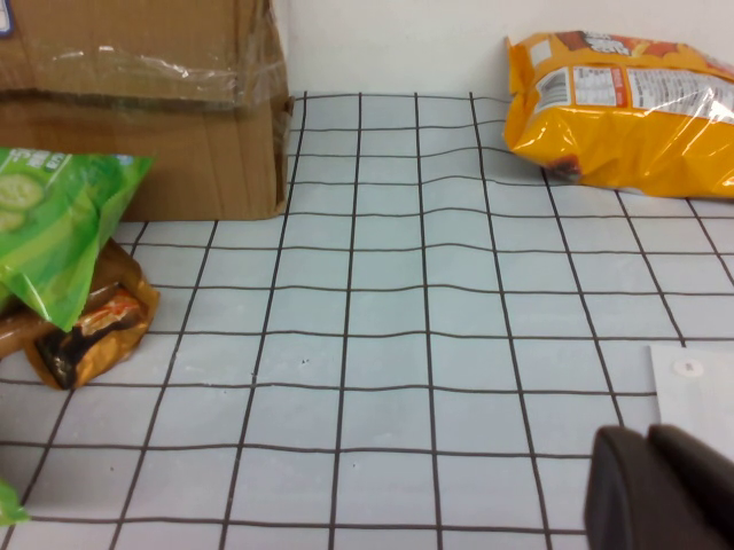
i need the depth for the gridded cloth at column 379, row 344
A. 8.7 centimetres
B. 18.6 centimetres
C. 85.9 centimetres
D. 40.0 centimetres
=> D
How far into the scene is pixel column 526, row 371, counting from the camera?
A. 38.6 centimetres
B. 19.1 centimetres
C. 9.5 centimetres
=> A
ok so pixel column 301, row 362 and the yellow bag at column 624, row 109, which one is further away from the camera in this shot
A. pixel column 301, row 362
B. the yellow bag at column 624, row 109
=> B
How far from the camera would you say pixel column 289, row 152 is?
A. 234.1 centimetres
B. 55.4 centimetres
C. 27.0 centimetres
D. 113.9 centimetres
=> B
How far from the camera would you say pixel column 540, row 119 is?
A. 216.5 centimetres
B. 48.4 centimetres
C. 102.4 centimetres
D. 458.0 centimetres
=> B
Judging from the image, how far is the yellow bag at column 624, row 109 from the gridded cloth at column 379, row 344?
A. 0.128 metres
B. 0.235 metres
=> B
